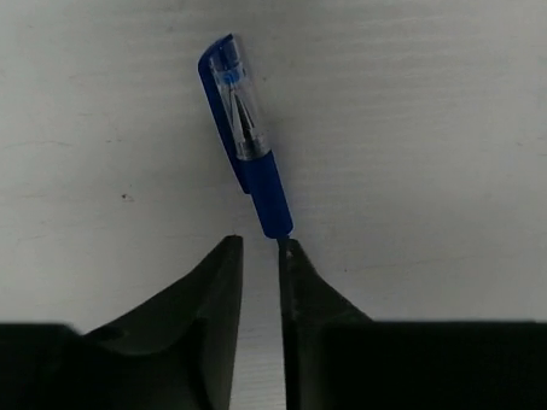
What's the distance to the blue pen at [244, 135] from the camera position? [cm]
14.2 cm
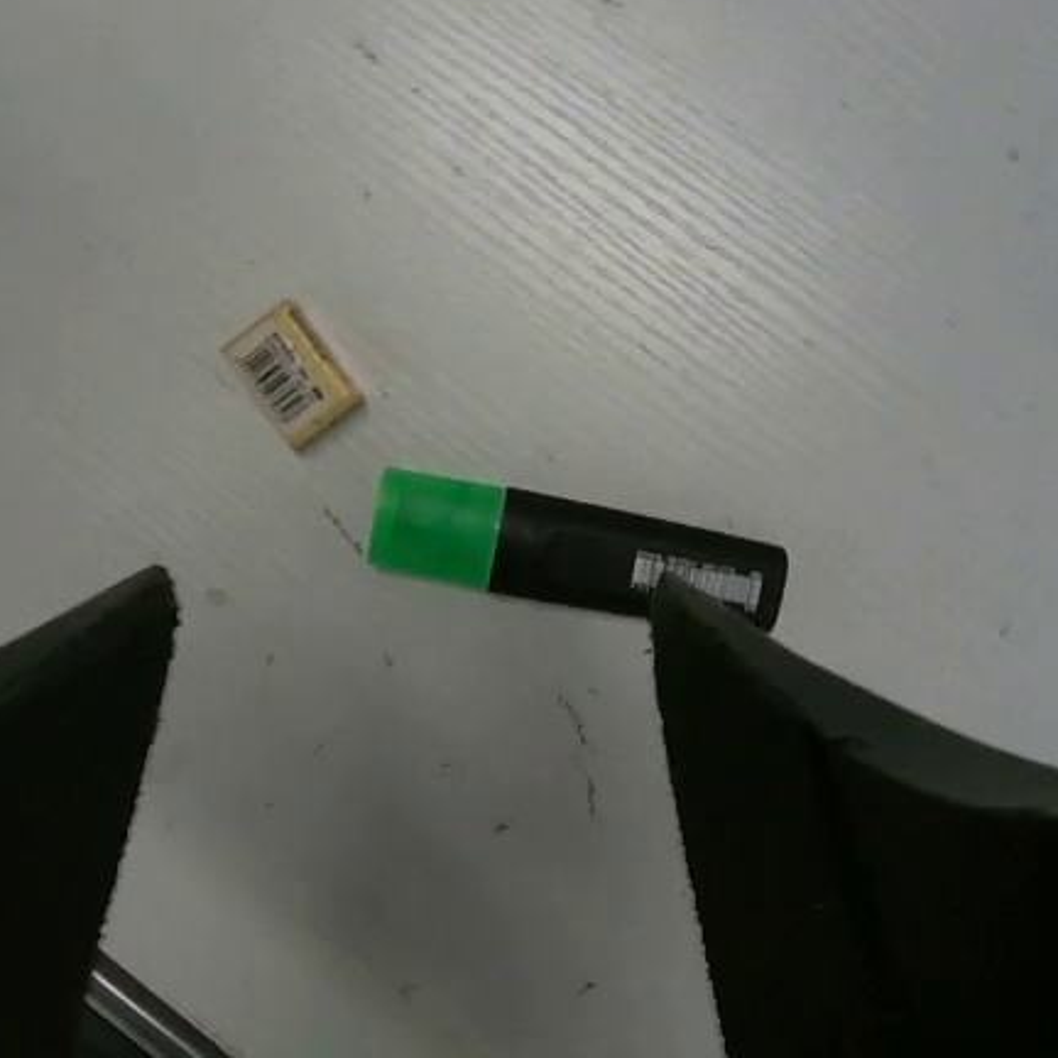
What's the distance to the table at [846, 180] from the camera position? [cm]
24.0 cm
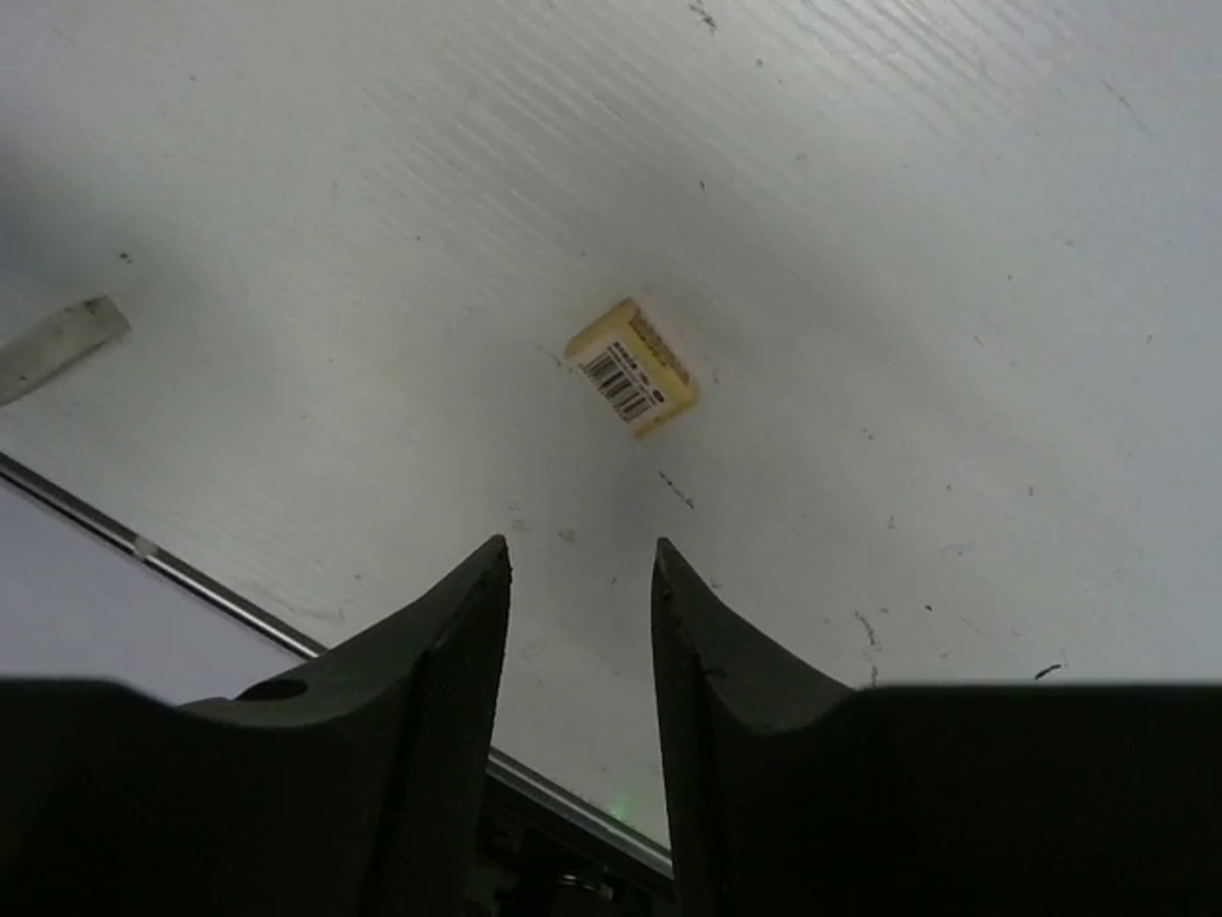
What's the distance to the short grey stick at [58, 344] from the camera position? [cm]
21.3 cm
